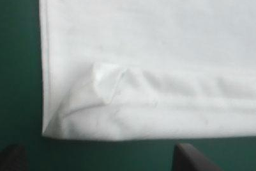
(1) Is the T-shirt at pixel [165, 41] to the gripper's left or to its right?
Solution: Right.
(2) Along the approach vector, what's the offset from the TCP to the T-shirt at pixel [165, 41]? (Unit: centimeters) Write numbers in words.
Solution: Six centimetres.
(3) How much up-down offset separates the T-shirt at pixel [165, 41] from the TCP's approach line in the tool frame? (Unit: centimeters) Write numbers in words.
Solution: Three centimetres up.
